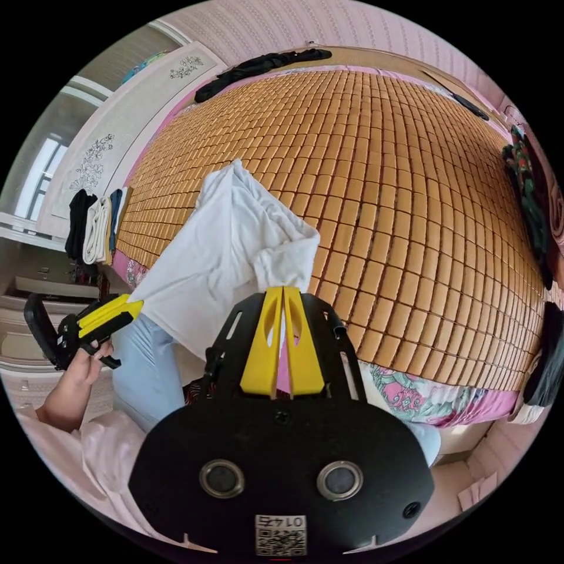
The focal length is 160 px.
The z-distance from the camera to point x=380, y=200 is 17.0 cm.
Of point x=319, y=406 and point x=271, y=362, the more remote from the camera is point x=271, y=362.
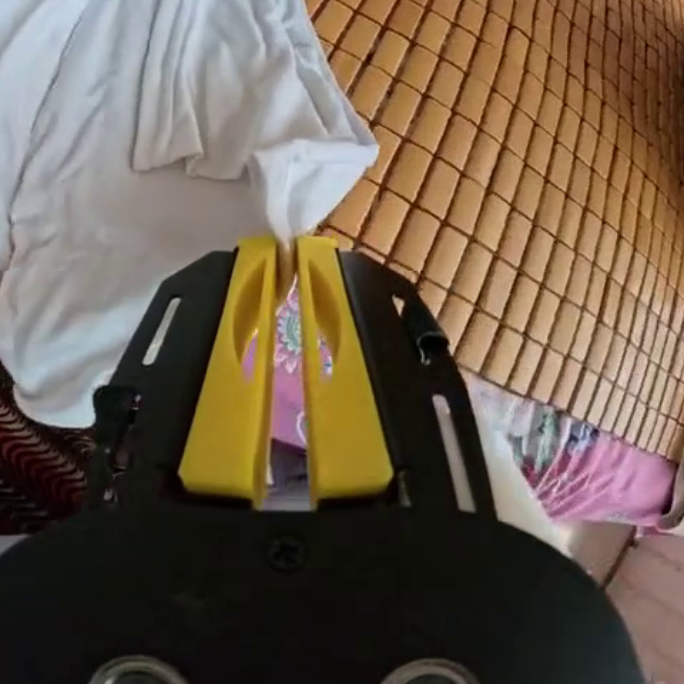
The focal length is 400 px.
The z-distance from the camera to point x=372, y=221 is 22.4 cm.
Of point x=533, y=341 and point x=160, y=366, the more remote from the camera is point x=533, y=341.
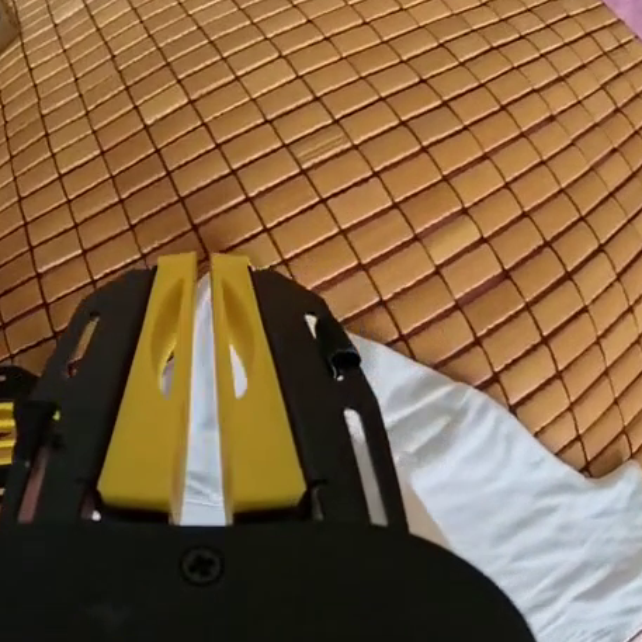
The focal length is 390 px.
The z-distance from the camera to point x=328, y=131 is 25.1 cm.
